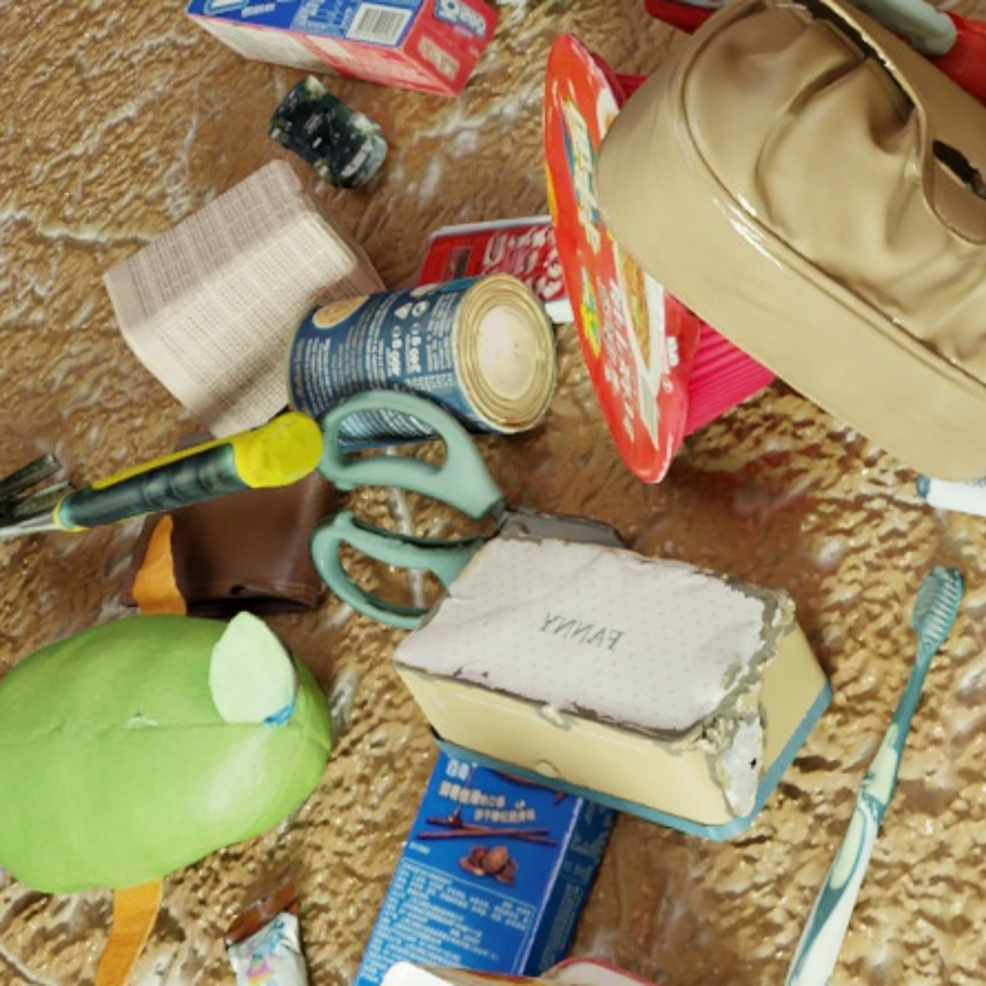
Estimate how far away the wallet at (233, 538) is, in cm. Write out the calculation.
Edge pixels: (130, 593), (321, 581)
Real size parallel to the image plane ≈ 9.7 cm
Apparent size = √((321 - 130)² + (593 - 581)²) = 191 px
Focal length ≈ 2030 px
Depth = focal length × real size / apparent size = 2030 × 9.7 / 191 = 103.1 cm
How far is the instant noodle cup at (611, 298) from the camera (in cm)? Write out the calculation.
Edge pixels: (552, 47), (719, 418)
Real size parallel to the image plane ≈ 17.2 cm
Apparent size = √((719 - 552)² + (418 - 47)²) = 407 px
Depth = focal length × real size / apparent size = 2030 × 17.2 / 407 = 85.8 cm
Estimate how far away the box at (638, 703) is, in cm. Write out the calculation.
Edge pixels: (428, 615), (808, 734)
Real size parallel to the image plane ≈ 16.0 cm
Apparent size = √((808 - 428)² + (734 - 615)²) = 398 px
Depth = focal length × real size / apparent size = 2030 × 16.0 / 398 = 81.6 cm
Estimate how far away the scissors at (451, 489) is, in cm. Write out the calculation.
Edge pixels: (311, 542), (622, 542)
Real size parallel to the image plane ≈ 13.9 cm
Apparent size = 622 - 311 = 311 px
Depth = focal length × real size / apparent size = 2030 × 13.9 / 311 = 90.7 cm
